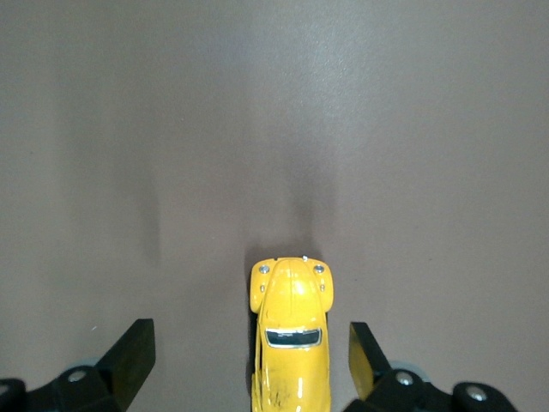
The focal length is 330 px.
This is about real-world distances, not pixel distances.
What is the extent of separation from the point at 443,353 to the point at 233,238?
150mm

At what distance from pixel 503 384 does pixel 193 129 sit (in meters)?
0.250

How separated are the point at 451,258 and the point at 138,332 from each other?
181mm

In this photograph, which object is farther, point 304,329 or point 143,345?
point 304,329

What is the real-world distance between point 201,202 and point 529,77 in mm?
216

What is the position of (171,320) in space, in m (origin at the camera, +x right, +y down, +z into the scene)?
(-0.064, 0.068, 0.199)

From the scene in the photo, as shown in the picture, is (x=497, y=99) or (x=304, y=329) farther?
(x=497, y=99)

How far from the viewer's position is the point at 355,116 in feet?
0.655

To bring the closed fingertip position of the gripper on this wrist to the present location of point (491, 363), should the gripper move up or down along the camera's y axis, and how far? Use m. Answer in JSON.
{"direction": "down", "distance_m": 0.039}

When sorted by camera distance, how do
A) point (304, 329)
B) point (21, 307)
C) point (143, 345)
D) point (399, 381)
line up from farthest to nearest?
point (21, 307) > point (304, 329) > point (143, 345) > point (399, 381)

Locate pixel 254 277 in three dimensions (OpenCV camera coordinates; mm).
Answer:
(-12, 38, 179)

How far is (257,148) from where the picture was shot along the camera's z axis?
0.650 feet

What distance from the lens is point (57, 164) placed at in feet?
0.634

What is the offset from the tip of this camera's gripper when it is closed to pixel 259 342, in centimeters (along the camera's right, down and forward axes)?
(0.2, 1.2, 1.1)

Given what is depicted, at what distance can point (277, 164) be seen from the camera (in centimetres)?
19.9

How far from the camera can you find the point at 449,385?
208 millimetres

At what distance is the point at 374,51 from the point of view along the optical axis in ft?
0.652

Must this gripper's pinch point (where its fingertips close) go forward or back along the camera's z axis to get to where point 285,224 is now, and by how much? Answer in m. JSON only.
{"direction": "forward", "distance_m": 0.037}

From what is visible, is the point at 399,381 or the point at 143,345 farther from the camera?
the point at 143,345

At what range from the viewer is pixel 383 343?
8.11 inches

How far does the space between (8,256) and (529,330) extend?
32.3cm

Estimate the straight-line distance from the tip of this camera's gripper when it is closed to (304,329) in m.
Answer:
0.026

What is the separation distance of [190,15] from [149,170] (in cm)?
9.5

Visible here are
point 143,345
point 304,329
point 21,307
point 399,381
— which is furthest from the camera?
point 21,307

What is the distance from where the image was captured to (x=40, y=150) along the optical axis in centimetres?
19.3

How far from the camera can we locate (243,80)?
196 mm

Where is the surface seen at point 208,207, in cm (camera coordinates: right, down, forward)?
(-4.0, 0.0, 19.8)
